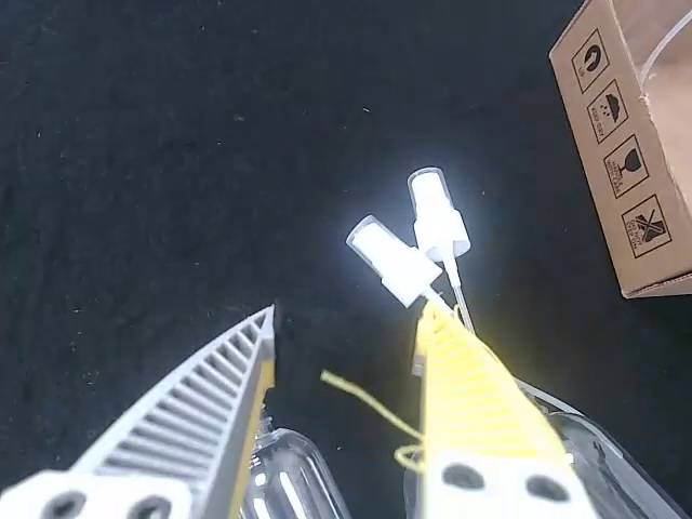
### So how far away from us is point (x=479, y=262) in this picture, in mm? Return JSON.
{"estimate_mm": 241}

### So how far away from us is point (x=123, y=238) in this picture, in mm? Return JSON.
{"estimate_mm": 221}

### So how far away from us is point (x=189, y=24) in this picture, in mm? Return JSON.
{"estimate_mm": 269}

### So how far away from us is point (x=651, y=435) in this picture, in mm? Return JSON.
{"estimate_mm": 220}

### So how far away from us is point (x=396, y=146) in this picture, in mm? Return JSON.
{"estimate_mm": 259}

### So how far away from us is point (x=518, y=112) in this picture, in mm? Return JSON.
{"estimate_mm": 279}

